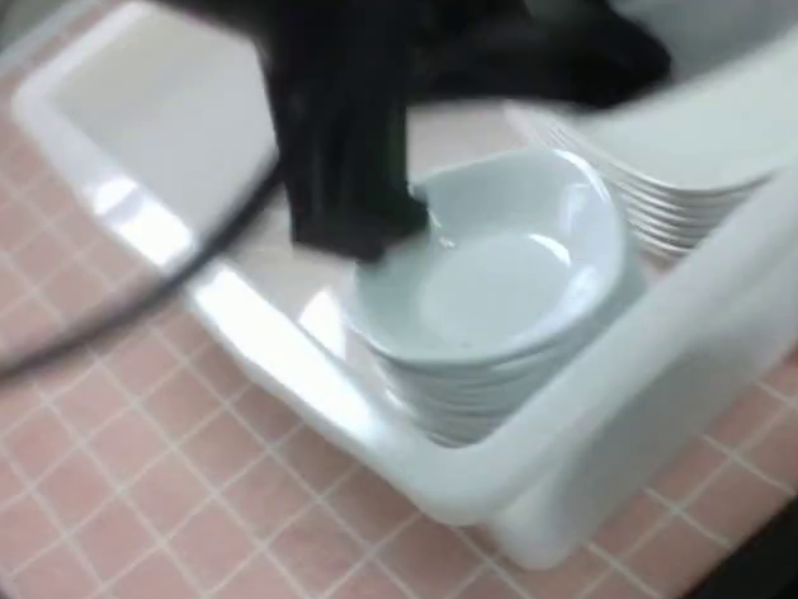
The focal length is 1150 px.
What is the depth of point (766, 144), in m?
0.55
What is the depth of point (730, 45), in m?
0.27
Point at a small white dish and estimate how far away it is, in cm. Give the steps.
Pixel: (495, 284)
Edge pixels: (344, 304), (622, 221)
Size in pixels = sqrt((622 - 344)^2 + (304 - 221)^2) = 290 px
Real size ≈ 12.2 cm
Distance = focal length * real size / size in pixels = 1150 * 12.2 / 290 = 48.4 cm
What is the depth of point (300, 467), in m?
0.61
